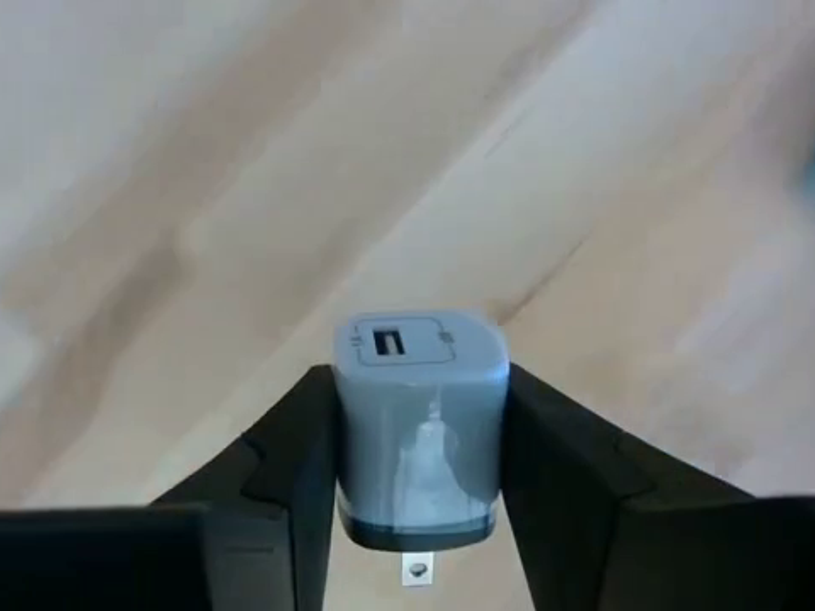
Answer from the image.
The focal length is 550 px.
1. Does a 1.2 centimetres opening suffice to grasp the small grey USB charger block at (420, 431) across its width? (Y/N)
N
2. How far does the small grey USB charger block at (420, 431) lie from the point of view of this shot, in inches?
3.5 inches or so.
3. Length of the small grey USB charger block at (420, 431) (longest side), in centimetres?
close to 4.3 centimetres
